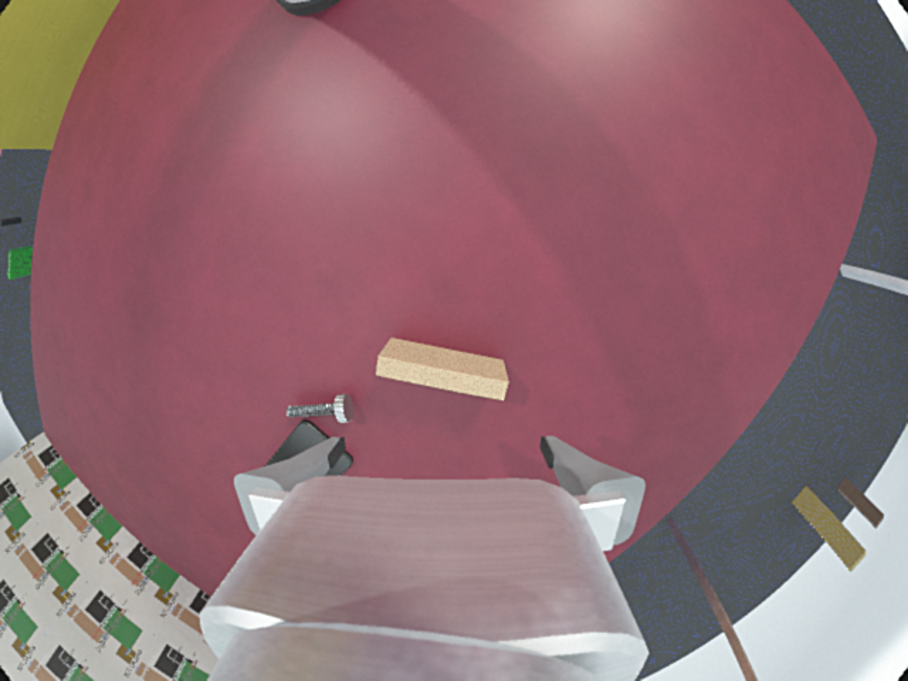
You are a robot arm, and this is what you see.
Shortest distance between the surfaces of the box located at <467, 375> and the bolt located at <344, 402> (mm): 58
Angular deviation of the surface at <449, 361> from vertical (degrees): 0
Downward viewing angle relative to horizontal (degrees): 72
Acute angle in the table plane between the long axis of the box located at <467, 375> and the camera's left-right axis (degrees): 11
